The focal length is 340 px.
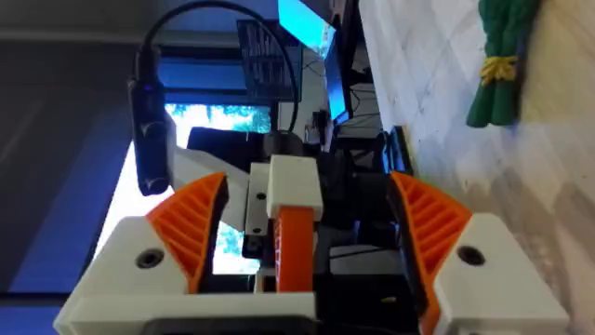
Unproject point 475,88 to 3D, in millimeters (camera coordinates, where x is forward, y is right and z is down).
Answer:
(294, 150, -64)

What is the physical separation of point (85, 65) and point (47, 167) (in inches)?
42.11

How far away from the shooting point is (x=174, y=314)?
0.300 feet

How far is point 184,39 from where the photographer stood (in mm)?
3221

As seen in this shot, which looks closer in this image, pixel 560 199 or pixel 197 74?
pixel 560 199

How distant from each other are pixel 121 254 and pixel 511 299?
0.395ft

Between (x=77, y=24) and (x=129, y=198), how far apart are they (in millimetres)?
1689

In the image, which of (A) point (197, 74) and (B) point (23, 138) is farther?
(A) point (197, 74)

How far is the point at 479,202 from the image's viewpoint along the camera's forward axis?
0.28 metres

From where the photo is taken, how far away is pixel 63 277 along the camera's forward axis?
207.2cm

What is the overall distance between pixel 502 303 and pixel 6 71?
12.920 feet

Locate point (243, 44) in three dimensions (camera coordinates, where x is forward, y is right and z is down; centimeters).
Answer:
(198.8, -34.1, -69.3)

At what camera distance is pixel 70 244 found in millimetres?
2197

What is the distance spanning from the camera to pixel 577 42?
191 millimetres

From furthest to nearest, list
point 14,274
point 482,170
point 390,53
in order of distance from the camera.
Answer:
point 14,274
point 390,53
point 482,170

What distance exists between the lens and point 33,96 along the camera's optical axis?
280.8 cm

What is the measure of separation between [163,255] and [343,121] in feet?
3.11

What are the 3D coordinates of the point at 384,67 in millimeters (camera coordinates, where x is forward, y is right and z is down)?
(567, 138, -159)

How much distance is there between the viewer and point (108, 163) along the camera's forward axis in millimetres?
2554

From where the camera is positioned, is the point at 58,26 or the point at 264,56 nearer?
the point at 264,56

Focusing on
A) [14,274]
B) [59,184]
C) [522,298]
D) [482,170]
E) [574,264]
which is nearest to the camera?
[522,298]

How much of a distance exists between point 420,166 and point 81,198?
102.54 inches

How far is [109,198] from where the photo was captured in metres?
2.40
